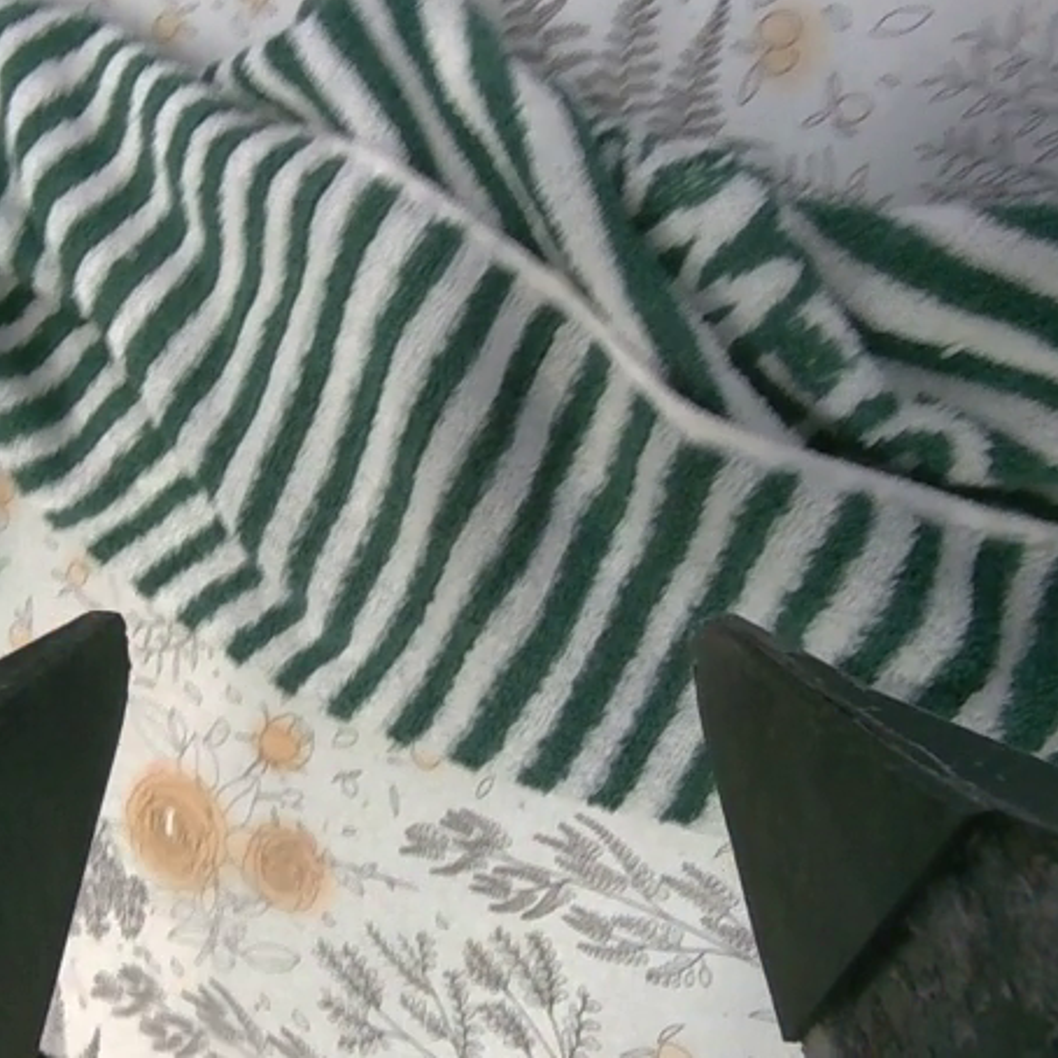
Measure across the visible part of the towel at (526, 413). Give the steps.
Real size: about 15.8 cm
Edges: (499, 768), (552, 87)
Size in pixels = sqrt((552 - 499)^2 + (768 - 87)^2) = 683 px
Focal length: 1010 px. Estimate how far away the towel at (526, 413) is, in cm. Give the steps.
Depth = focal length * real size / size in pixels = 1010 * 15.8 / 683 = 23.4 cm
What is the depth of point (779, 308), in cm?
19.4
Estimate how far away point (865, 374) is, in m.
0.194
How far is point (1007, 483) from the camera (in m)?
0.197
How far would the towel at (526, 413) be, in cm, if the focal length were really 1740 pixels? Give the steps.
Depth = focal length * real size / size in pixels = 1740 * 15.8 / 683 = 40.3 cm
